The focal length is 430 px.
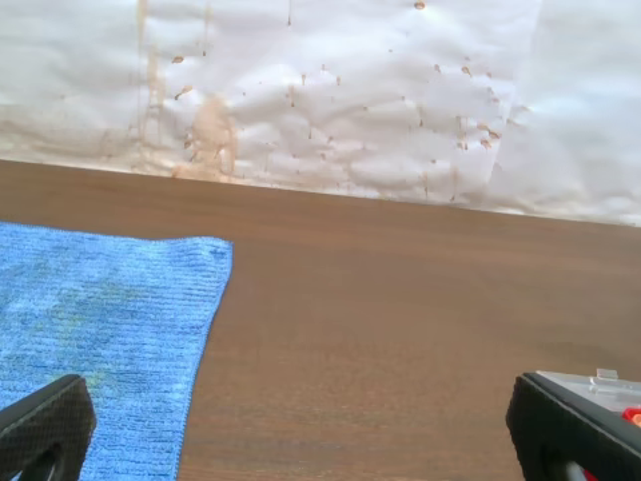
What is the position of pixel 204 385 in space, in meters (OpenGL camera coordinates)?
(-0.081, -0.102, -0.299)

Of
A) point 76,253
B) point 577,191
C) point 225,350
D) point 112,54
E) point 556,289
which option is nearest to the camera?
point 225,350

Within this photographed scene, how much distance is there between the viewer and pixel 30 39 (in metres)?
0.519

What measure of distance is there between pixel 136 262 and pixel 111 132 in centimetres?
26.1

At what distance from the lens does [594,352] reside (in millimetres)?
393

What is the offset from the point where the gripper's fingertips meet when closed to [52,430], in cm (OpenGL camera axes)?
(-4.7, -0.2, 1.4)

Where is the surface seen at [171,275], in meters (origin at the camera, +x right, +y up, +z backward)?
(-0.140, -0.033, -0.397)

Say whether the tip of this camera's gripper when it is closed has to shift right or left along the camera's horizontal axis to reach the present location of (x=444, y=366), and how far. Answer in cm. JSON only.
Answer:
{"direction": "right", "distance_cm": 10.4}

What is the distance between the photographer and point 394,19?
52.4cm

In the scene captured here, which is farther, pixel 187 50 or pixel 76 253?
pixel 187 50

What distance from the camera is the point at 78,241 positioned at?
16.64 inches

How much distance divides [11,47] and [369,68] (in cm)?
45.6

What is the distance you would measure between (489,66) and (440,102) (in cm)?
7.0

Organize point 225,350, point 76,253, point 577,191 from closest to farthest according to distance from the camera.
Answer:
point 225,350, point 76,253, point 577,191

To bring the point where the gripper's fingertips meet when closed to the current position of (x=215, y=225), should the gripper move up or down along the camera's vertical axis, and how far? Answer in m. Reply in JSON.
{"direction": "up", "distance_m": 0.054}

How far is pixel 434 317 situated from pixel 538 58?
36.5 cm

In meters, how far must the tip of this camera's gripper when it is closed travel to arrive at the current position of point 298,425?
0.205

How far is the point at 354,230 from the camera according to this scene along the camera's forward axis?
20.90 inches

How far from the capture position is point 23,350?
29.5cm

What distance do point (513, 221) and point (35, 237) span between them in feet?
1.930

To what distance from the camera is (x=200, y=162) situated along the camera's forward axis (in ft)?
1.949

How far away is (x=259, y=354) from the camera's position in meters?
0.333

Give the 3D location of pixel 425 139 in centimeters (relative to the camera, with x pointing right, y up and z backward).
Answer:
(13.9, 13.4, -58.8)

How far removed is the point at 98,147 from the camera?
580mm

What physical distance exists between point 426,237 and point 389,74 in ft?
0.687

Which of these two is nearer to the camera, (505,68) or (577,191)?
(505,68)

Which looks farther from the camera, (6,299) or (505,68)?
(505,68)
